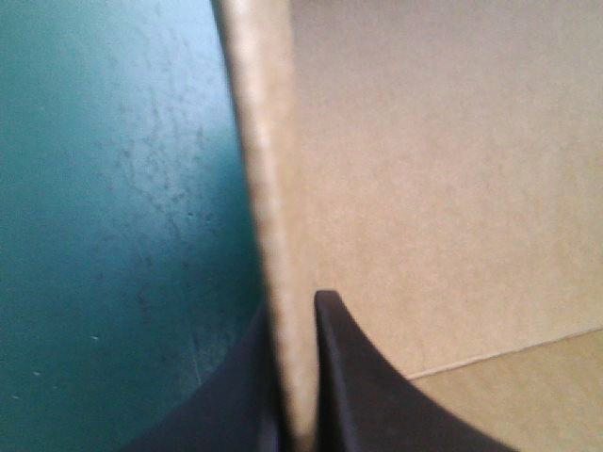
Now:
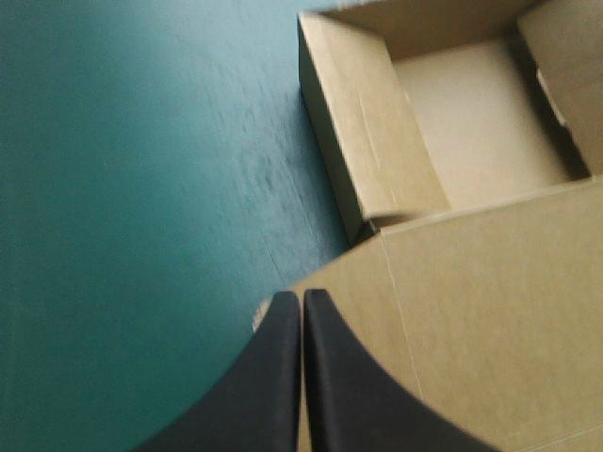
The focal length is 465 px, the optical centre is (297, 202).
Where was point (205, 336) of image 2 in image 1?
out of view
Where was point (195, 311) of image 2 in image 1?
out of view
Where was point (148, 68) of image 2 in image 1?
out of view
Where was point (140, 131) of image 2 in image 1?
out of view
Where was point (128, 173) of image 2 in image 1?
out of view
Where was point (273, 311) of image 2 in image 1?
on the gripper
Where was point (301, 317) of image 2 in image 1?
on the gripper
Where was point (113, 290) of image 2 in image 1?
out of view
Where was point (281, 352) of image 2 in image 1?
on the gripper
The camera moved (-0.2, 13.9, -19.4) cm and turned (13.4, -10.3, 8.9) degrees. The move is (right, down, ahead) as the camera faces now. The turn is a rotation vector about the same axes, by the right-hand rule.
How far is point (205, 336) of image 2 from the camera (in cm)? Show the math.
In image 1: out of view, so can't triangulate
Depth by eye ≈ 37.8 cm
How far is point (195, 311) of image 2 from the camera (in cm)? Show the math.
In image 1: out of view, so can't triangulate
Depth by eye ≈ 38.4 cm
